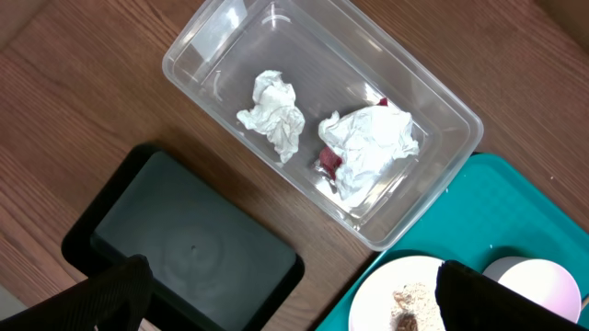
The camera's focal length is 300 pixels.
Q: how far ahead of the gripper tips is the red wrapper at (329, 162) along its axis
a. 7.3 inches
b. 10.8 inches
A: b
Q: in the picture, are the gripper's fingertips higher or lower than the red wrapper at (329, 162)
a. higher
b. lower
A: b
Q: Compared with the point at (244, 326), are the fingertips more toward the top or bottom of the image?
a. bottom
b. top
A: b
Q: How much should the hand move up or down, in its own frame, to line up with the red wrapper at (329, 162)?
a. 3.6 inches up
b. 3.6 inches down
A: b
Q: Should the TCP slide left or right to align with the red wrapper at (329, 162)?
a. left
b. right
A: b
